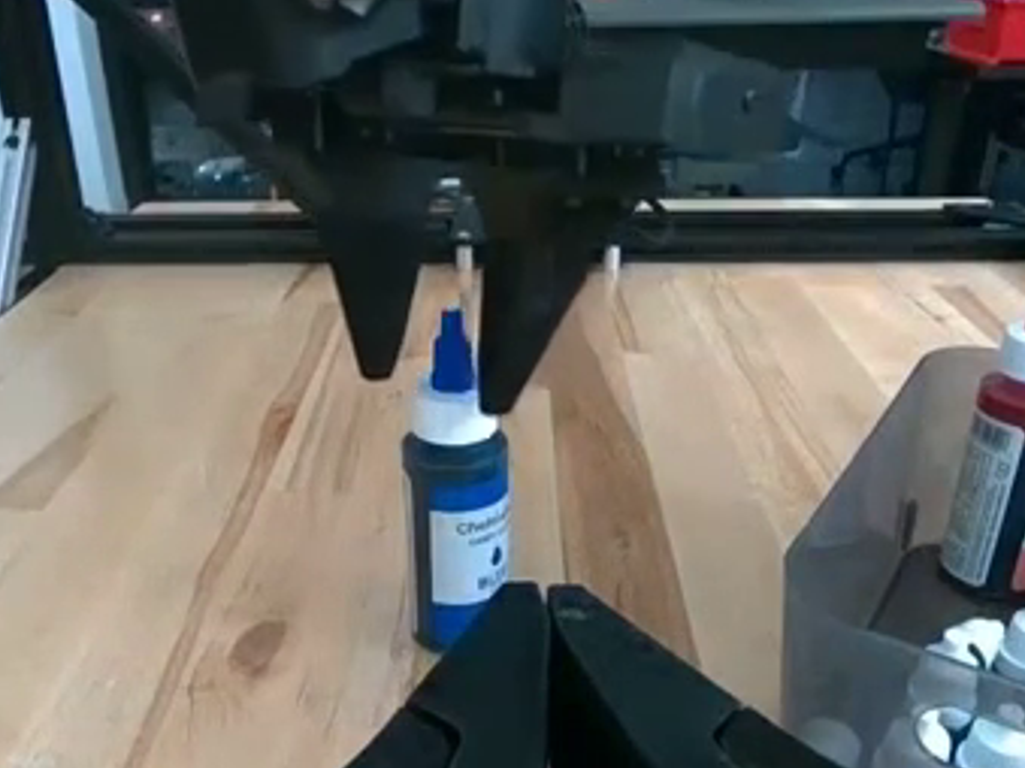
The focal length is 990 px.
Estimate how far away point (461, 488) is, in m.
0.31
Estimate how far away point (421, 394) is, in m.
0.31
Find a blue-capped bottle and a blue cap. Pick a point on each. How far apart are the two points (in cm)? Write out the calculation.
Blue-capped bottle: at (452, 449), depth ≈ 30.4 cm
Blue cap: at (452, 376), depth ≈ 30.3 cm
Difference in the image plane ≈ 2.2 cm
Depth difference = 30.4 − 30.3 = 0.1 cm
Distance = √(difference in the image plane² + depth difference²) = √(2.2² + 0.1²) = 2.2 cm
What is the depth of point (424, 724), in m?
0.07
